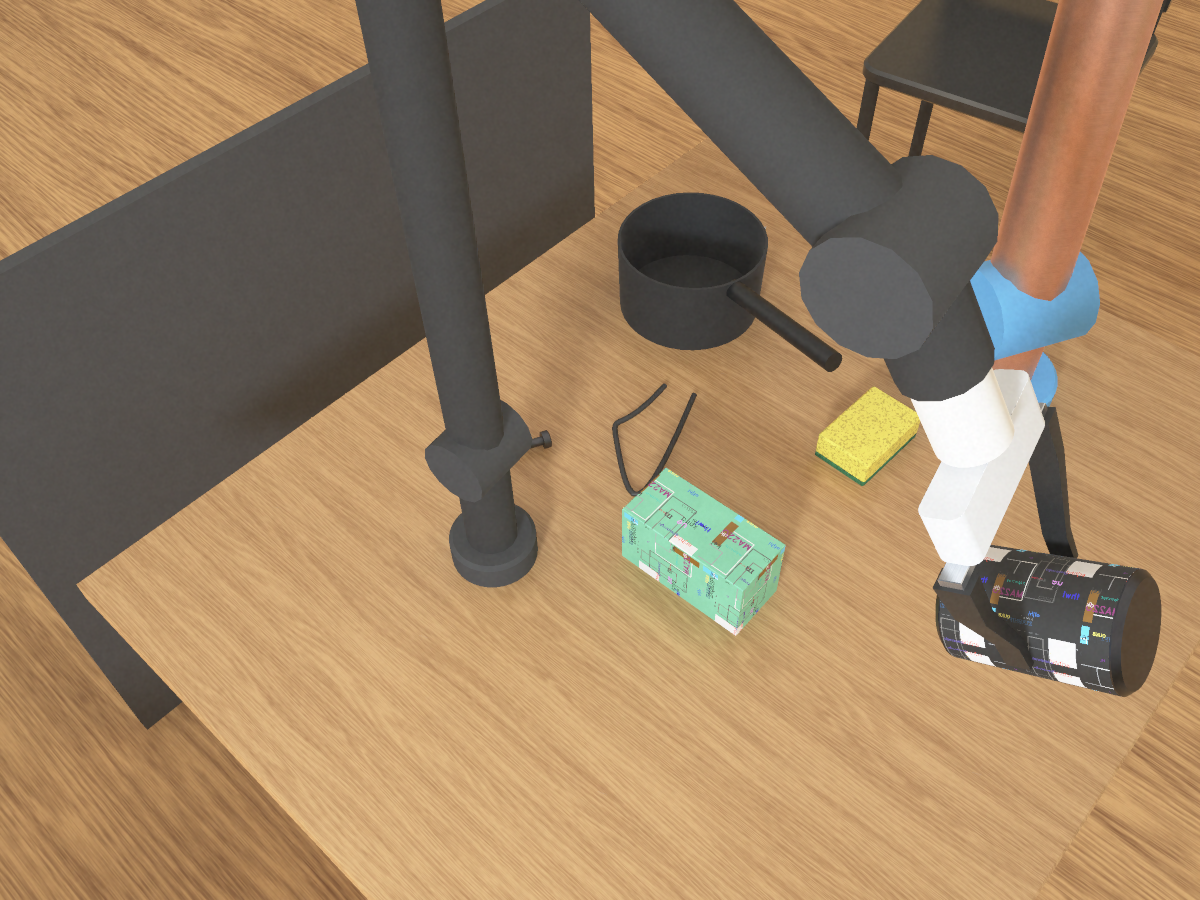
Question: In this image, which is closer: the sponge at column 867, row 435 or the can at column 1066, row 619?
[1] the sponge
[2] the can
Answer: 2

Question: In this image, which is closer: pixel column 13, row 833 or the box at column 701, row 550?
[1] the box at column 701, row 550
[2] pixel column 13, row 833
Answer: 1

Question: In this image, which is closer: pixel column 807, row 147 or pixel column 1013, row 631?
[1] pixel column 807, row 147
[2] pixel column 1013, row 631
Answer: 1

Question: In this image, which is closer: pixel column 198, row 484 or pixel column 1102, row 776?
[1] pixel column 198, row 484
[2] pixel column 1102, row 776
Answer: 2

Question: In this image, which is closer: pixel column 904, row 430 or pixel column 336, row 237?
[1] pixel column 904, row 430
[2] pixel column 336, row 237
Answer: 1

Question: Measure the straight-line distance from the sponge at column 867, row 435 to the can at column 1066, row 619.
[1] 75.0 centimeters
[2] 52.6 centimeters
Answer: 2

